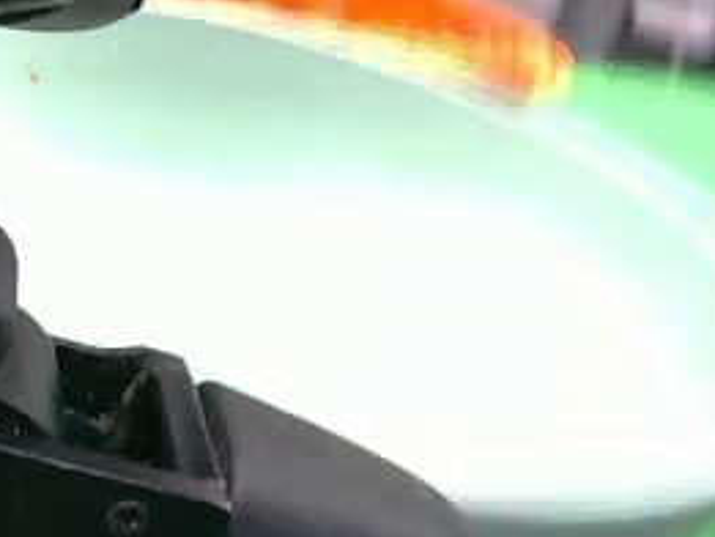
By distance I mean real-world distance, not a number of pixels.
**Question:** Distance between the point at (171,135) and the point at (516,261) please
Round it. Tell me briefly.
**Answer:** Estimated: 0.11 meters.

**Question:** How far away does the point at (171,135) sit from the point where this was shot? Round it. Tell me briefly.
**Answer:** 0.32 meters, roughly.

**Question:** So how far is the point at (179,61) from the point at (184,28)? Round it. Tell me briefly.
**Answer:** Around 0.01 meters, point to point.

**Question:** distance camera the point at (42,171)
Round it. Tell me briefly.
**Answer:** Around 0.32 meters.

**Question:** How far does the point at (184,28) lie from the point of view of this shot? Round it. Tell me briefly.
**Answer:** Depth: 0.32 meters.

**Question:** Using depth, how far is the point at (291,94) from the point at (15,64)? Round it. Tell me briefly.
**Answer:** Approximately 0.08 meters.

